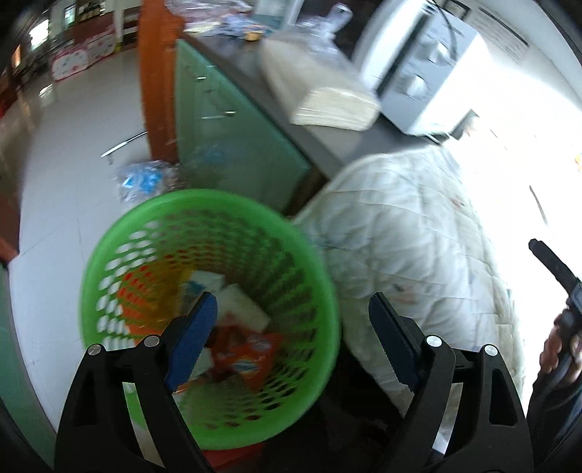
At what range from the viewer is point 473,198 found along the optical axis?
0.33m

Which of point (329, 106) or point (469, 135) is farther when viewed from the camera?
point (469, 135)

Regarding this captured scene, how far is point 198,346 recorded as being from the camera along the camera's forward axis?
3.26 inches

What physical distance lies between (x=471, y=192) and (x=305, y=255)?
0.37 m

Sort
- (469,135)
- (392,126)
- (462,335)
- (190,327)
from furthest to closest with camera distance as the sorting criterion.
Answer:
(469,135)
(392,126)
(462,335)
(190,327)

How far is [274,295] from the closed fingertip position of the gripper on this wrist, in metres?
0.19

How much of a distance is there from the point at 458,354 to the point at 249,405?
227 mm

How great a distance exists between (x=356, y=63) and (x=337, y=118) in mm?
111

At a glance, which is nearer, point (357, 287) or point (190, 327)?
point (190, 327)

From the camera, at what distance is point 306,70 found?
8.61 inches

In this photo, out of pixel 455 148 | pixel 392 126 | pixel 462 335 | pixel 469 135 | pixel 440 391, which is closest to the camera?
pixel 440 391

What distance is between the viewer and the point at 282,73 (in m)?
0.24

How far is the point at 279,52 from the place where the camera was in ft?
0.80

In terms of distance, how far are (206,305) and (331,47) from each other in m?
0.34

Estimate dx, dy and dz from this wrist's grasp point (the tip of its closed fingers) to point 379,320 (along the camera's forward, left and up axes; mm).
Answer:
(-35, -41, -6)

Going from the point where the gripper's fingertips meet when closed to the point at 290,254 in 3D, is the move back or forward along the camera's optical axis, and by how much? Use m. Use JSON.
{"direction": "forward", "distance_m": 0.120}

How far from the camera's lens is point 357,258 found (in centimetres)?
25.8

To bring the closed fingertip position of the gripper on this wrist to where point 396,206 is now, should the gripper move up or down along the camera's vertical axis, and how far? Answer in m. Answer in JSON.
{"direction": "up", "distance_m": 0.066}

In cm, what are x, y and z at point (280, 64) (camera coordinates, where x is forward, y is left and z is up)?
(24.4, 1.9, 23.6)

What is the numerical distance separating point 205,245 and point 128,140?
4.188ft

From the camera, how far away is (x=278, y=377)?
232mm

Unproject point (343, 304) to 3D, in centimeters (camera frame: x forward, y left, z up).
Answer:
(31.1, -7.2, -10.1)

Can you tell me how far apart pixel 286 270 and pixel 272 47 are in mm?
341

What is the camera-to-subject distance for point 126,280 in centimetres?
21.8

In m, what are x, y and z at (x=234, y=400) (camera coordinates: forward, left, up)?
(0.216, 0.074, -0.205)

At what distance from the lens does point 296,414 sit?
15.8cm
